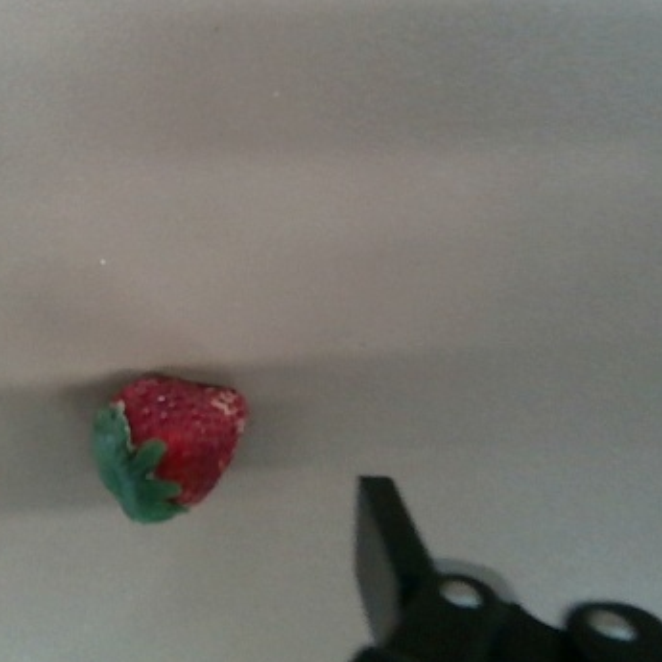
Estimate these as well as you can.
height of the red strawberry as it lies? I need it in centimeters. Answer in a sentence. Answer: Its top is 2.7 centimetres up.
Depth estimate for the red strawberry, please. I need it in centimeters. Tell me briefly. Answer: Looks like 16.4 centimetres.
